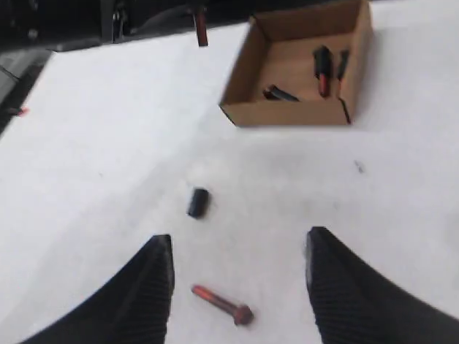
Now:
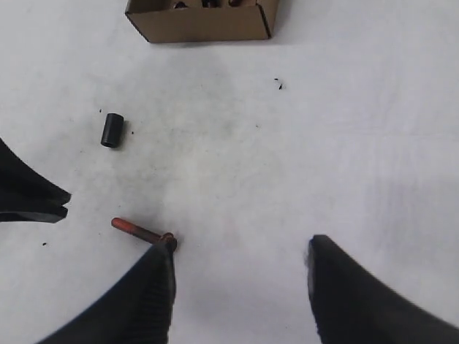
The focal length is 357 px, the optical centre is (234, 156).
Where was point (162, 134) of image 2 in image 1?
[243, 208]
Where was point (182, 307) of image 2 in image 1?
out of view
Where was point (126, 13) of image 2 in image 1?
[219, 104]
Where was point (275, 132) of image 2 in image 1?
[353, 213]
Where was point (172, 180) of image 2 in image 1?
[250, 253]
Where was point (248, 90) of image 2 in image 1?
[326, 172]
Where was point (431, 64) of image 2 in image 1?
out of view
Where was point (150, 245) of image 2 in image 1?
[226, 316]
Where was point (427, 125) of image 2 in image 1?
out of view
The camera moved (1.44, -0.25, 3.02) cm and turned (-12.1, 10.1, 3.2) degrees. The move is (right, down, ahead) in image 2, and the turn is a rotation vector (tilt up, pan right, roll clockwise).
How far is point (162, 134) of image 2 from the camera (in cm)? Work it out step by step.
Match in image 1: (243, 208)
Lens distortion: small
Without the rotation = (243, 208) rotated by (12.1, -10.1, -3.2) degrees = (180, 133)
Shift in x = 180 - 162 = 18 px
Pixels from centre = 180 - 234 = -54 px
Depth = (focal length * move right - pixels from centre * move ahead) / shift = (357 * 1.44 - (-54) * 3.02) / 18 = (514.08 - (-163.08)) / 18 = 677.16 / 18 = 37.6 cm
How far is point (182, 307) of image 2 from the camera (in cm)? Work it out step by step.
Match in image 1: out of view, so can't triangulate
Depth: about 31.5 cm
